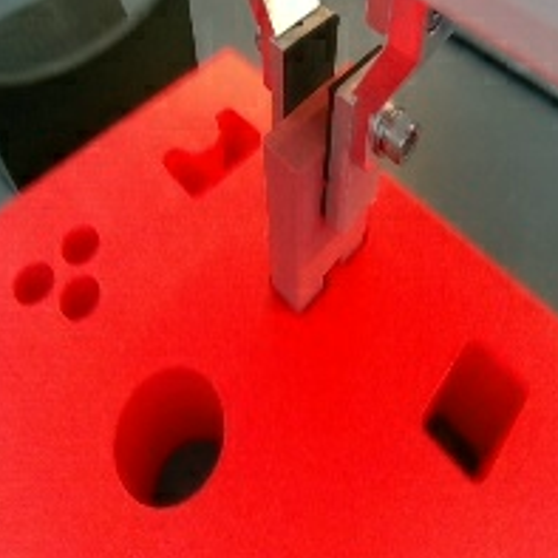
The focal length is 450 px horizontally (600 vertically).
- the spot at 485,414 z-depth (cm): 16.8
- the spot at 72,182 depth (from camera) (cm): 19.6
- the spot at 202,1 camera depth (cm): 35.0
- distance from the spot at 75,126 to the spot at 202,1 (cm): 15.9
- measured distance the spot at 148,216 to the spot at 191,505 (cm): 9.2
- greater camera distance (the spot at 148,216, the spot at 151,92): spot at 151,92
